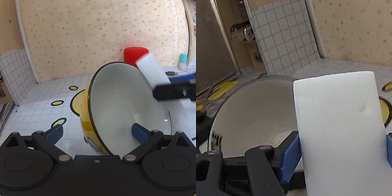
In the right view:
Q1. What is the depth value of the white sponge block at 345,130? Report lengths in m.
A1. 0.122 m

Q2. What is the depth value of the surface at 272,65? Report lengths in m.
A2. 0.490 m

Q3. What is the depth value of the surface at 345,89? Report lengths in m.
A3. 0.127 m

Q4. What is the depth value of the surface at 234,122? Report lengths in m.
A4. 0.210 m

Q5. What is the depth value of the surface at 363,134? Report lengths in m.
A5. 0.120 m

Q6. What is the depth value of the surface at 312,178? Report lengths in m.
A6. 0.122 m

